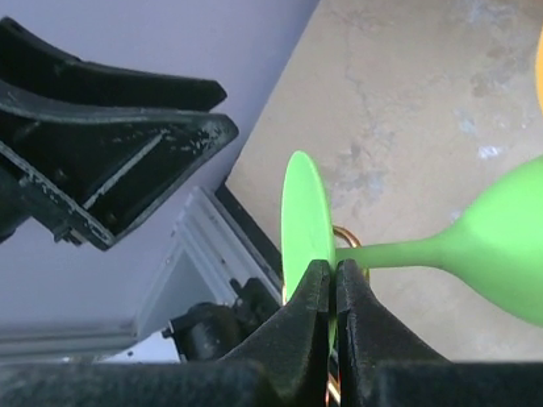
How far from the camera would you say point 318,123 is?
64.2 cm
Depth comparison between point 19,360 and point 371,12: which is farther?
Point 19,360
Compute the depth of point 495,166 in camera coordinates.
45.9 cm
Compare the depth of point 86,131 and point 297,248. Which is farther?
Point 86,131
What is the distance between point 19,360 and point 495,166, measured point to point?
70.5 cm
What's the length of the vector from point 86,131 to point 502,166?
36.3 cm
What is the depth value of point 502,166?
45.4 cm
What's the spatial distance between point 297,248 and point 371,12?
49.0 cm
